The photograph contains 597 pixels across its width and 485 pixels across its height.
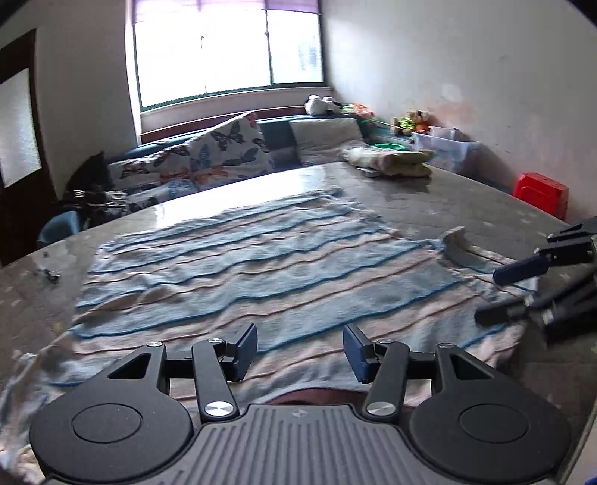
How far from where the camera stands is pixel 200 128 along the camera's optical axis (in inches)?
81.91

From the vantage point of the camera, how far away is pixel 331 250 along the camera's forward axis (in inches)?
12.59

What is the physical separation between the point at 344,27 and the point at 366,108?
101.0 cm

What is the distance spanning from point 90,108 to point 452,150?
2.533 m

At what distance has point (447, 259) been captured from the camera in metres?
0.284

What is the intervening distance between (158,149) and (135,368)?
199.8 cm

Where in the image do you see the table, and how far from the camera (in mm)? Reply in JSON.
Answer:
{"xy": [428, 194], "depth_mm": 469}

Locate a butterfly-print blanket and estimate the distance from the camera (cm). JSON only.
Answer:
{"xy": [209, 153], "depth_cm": 171.3}

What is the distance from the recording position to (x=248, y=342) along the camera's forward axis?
0.123 m

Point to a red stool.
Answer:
(541,194)

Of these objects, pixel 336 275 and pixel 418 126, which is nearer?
pixel 336 275

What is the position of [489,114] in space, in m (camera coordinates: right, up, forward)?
(1.252, 0.977, 1.341)

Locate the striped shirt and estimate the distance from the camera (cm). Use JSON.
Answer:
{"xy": [261, 268], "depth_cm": 30.0}

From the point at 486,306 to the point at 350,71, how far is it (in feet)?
9.749

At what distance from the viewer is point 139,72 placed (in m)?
1.868

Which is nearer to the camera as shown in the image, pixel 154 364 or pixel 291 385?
pixel 154 364

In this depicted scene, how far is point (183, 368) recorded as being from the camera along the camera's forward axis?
9.2cm

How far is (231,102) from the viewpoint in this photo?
7.683ft

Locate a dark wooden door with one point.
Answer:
(16, 144)

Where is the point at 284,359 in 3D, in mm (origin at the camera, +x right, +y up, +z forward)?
(-13, -72, 192)

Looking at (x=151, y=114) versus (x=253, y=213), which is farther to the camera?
(x=151, y=114)

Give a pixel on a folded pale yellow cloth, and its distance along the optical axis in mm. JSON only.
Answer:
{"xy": [387, 160], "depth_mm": 539}

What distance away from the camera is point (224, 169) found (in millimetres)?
1751
